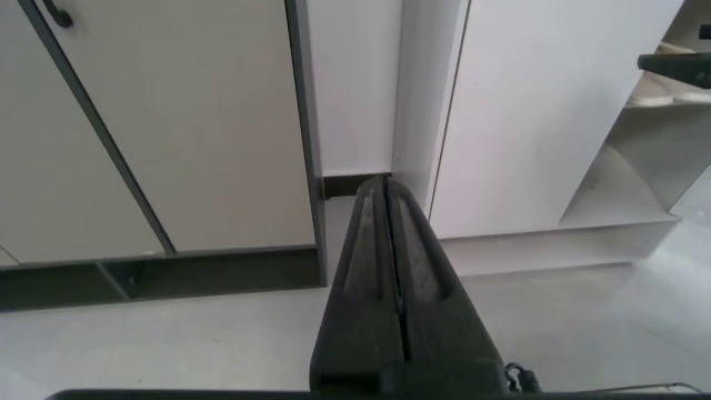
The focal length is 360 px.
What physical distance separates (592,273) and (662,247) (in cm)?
19.4

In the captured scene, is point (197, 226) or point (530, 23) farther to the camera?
point (197, 226)

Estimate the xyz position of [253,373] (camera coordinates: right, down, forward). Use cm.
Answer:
(-16.5, 27.6, 59.2)

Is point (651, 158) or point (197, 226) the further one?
point (651, 158)

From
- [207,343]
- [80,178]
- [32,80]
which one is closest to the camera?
[32,80]

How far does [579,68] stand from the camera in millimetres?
436

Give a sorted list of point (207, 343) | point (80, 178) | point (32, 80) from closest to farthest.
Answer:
point (32, 80)
point (80, 178)
point (207, 343)

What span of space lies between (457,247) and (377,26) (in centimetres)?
44.3

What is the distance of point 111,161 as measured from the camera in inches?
18.27

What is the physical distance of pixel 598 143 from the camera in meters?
0.52

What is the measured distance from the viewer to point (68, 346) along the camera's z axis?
2.044 ft

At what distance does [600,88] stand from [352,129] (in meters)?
0.45

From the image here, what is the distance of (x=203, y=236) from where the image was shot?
0.57 m

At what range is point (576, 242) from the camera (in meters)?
0.74

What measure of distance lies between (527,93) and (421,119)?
152 mm

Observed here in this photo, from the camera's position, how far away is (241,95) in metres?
0.42

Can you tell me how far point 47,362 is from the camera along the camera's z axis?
1.987ft

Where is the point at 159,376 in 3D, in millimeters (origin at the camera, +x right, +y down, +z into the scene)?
(-317, 278, 587)

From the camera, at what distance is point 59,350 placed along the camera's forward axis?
24.31 inches

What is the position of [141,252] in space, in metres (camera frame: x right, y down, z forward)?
(-0.342, 0.076, 0.580)

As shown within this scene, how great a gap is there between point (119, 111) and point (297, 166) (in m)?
0.22

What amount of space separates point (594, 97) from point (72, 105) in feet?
2.08
